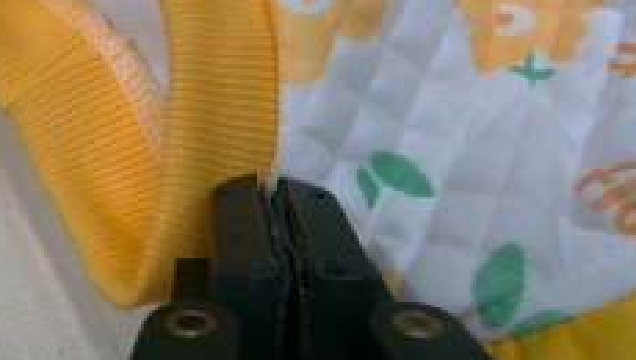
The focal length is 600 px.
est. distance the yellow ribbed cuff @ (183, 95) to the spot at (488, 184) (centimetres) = 5.0
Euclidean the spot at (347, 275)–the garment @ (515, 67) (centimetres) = 5.6
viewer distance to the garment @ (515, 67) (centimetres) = 11.0
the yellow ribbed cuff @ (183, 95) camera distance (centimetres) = 8.8
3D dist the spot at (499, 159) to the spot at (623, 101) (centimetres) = 2.3
